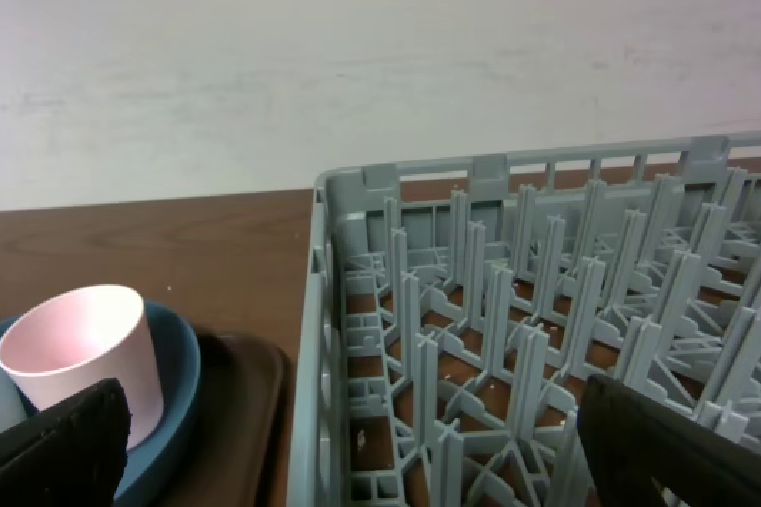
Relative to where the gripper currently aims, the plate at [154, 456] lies ninety-five millimetres left and one hundred nineteen millimetres down.
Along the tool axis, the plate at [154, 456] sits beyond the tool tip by ninety-four millimetres.
